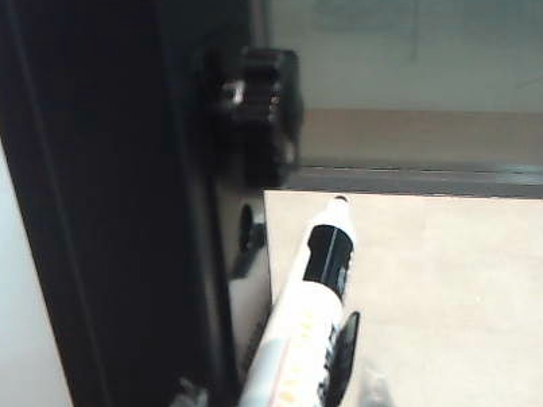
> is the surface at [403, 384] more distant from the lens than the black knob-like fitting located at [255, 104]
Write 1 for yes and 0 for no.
1
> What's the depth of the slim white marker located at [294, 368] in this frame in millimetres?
110
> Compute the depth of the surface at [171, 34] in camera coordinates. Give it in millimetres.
78
